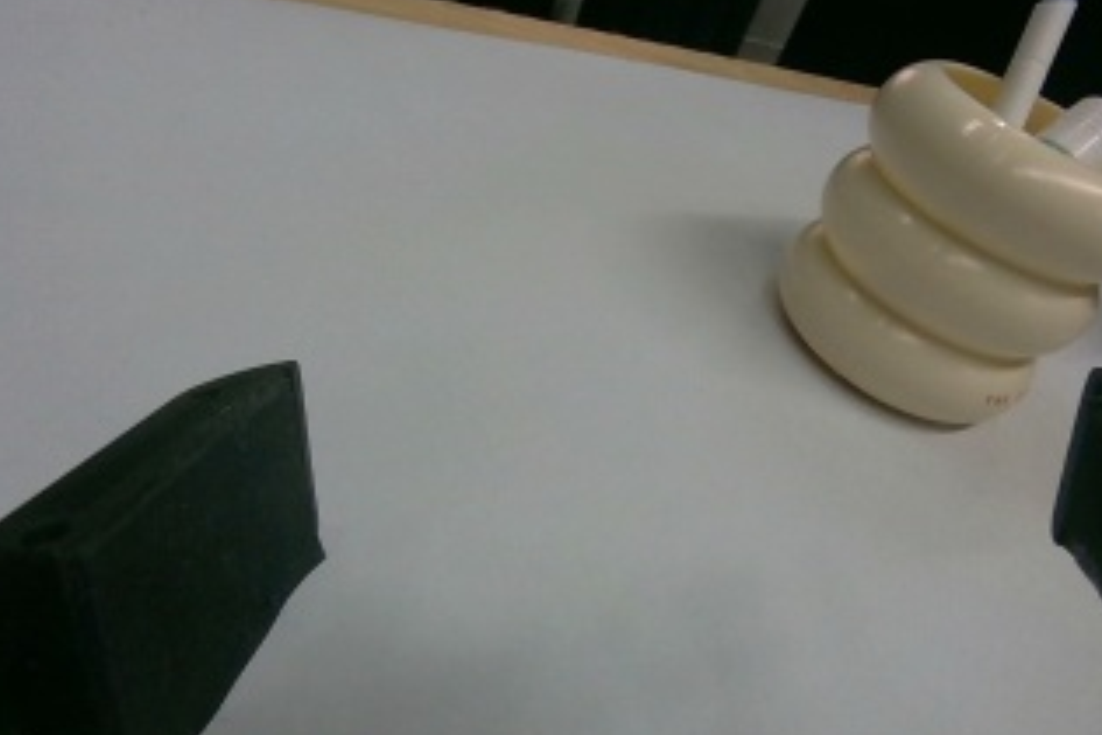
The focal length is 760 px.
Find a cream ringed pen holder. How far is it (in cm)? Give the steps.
Position in the image: (960, 250)
Edge pixels: (837, 168), (1083, 329)
Apparent span = √((1083 - 837)² + (329 - 168)²) = 294 px
Real span ≈ 9.6 cm
Depth = focal length · real span / apparent span = 760 · 9.6 / 294 = 24.8 cm
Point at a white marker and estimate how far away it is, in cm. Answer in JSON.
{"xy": [1047, 22], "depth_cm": 25.2}
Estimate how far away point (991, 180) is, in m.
0.220
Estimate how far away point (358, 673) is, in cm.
14.1
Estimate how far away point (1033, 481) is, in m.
0.273
